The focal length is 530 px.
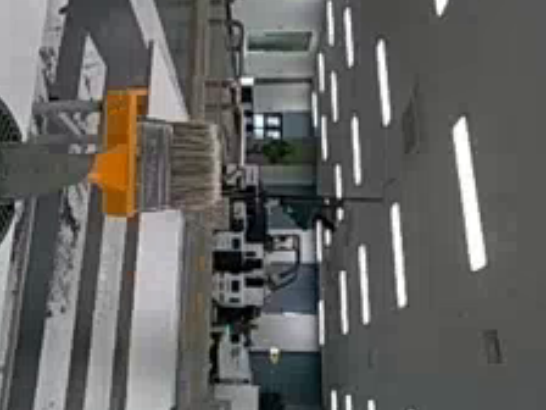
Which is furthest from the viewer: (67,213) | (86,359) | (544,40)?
(544,40)

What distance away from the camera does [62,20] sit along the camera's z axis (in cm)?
259.5

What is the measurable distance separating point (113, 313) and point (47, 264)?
1204mm

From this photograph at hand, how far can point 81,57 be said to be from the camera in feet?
9.465

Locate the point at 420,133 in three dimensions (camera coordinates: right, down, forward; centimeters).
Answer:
(156.2, -79.1, 604.4)

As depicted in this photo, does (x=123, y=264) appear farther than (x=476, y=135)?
No

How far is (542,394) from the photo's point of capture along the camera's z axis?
11.682ft

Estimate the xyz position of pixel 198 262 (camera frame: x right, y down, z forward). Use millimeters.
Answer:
(-1071, 808, 7487)

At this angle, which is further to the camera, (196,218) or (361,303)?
(361,303)

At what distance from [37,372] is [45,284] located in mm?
404

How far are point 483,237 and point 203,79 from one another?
4.468 meters

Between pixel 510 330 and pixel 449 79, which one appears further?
pixel 449 79

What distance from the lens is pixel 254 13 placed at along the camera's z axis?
11289 mm

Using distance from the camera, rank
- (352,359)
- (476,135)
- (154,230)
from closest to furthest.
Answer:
1. (154,230)
2. (476,135)
3. (352,359)

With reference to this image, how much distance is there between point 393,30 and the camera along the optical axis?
23.360ft

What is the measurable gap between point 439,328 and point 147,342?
4633 mm

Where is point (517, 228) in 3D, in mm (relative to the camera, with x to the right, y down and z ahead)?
(1603, 145, 3860)

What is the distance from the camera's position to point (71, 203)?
276.4 cm

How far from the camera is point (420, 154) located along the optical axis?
6070mm

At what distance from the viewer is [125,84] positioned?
3.863 meters

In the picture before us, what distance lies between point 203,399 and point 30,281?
6047mm

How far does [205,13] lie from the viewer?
24.966 ft

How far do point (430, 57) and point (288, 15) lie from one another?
6.425 metres
